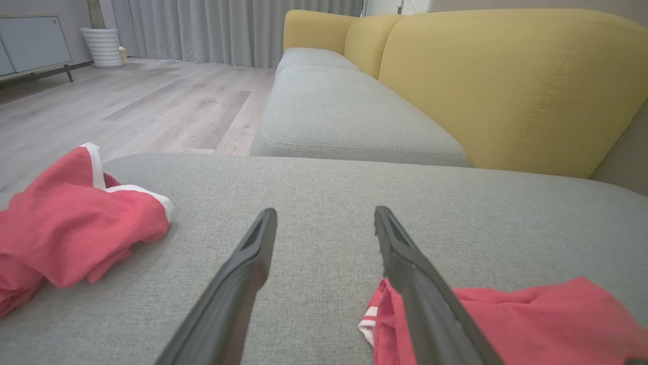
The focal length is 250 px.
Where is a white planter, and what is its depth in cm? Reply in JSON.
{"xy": [102, 38], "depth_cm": 239.2}
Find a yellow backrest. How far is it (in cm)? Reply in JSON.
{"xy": [525, 77], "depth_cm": 54.1}
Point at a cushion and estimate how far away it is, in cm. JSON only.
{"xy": [514, 231], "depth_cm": 28.9}
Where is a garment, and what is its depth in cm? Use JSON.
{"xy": [563, 323], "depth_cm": 16.1}
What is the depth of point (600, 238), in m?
0.298
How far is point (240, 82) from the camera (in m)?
2.496
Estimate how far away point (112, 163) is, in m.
0.370
